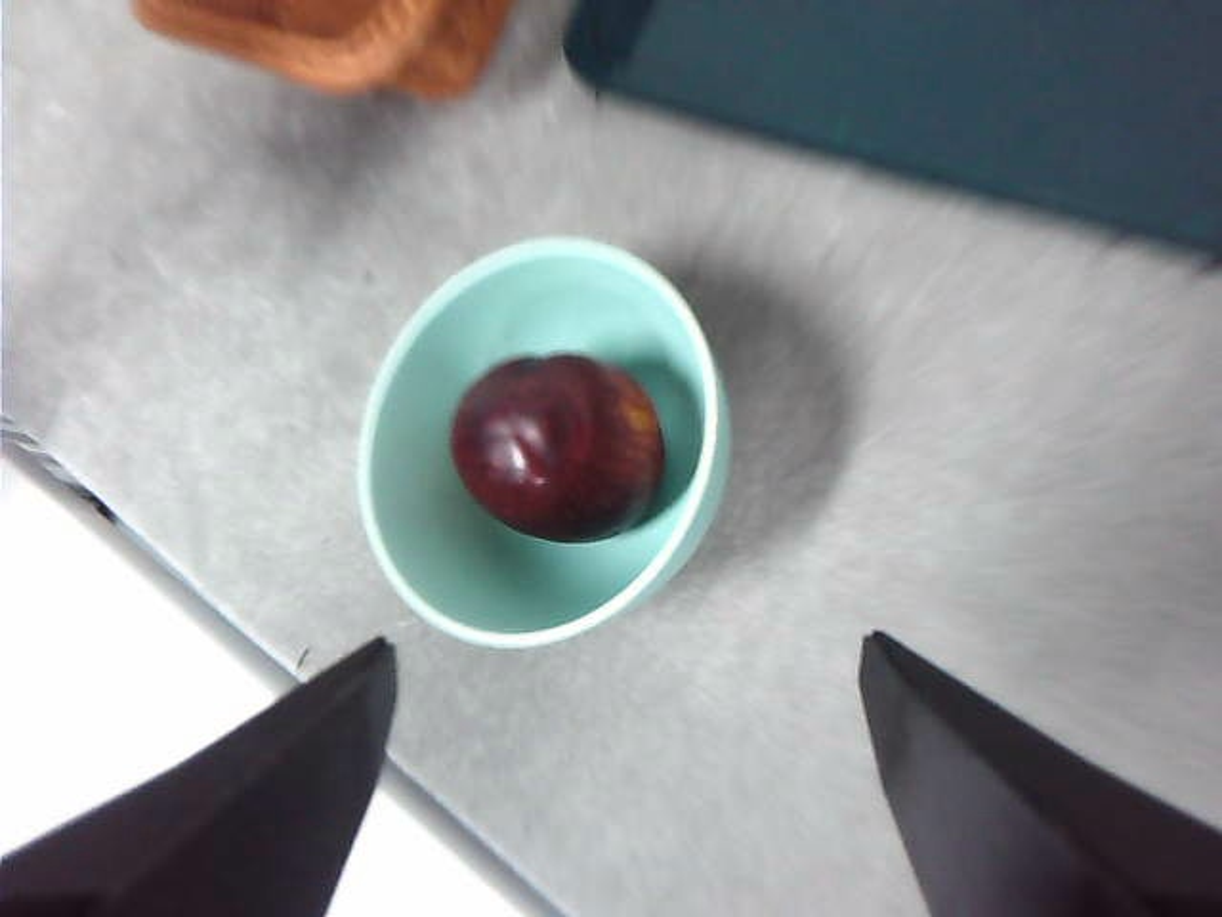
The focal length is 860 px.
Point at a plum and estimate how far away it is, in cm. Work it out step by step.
Location: (556, 446)
Endpoints: (453, 456), (663, 441)
Apparent size = sqrt((663 - 453)**2 + (456 - 441)**2) = 211 px
Real size ~ 6.4 cm
Depth = focal length * real size / apparent size = 860 * 6.4 / 211 = 26.1 cm
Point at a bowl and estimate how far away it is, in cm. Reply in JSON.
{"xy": [430, 535], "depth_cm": 27.6}
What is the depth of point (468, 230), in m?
0.349
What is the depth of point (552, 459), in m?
0.242
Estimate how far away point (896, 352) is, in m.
0.263
